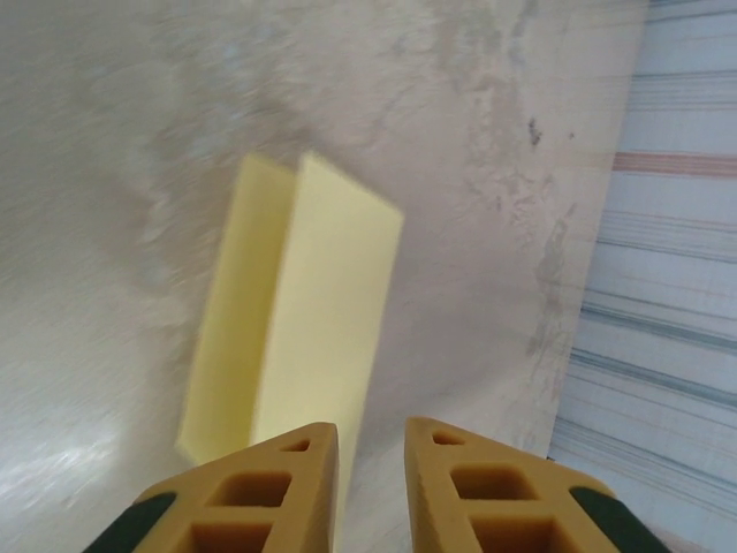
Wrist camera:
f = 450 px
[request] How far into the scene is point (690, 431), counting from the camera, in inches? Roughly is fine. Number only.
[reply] 24
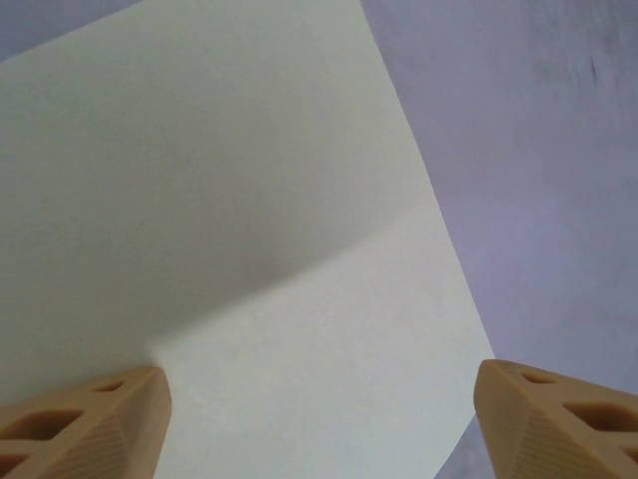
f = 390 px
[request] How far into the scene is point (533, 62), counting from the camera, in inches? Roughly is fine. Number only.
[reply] 7
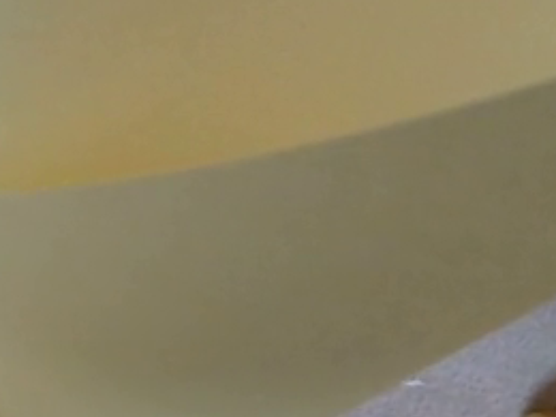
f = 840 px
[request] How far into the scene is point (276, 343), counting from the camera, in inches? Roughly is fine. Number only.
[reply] 4
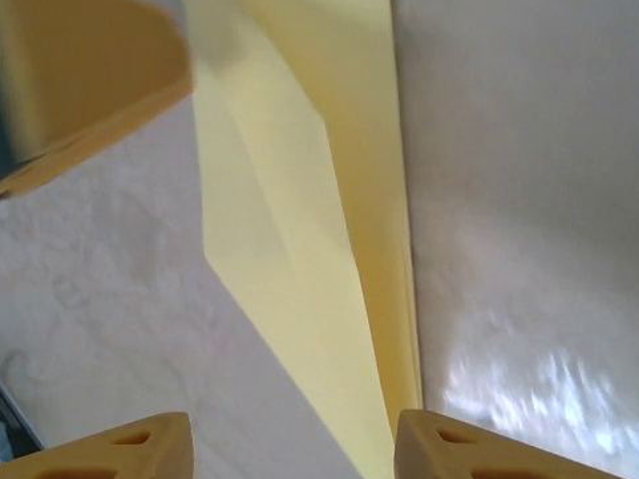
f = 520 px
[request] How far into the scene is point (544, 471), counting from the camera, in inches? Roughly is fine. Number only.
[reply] 3
